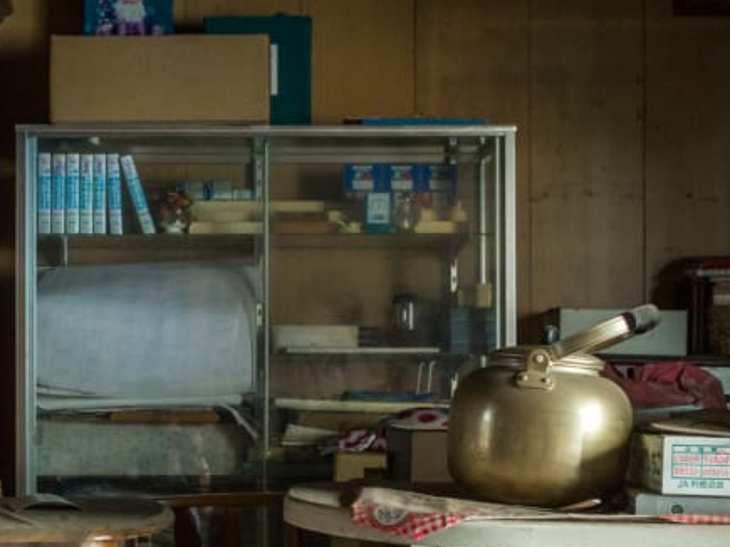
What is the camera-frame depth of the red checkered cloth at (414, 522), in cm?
208.6
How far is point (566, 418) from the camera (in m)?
2.213
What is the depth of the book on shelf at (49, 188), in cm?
413.3
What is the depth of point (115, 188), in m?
4.160
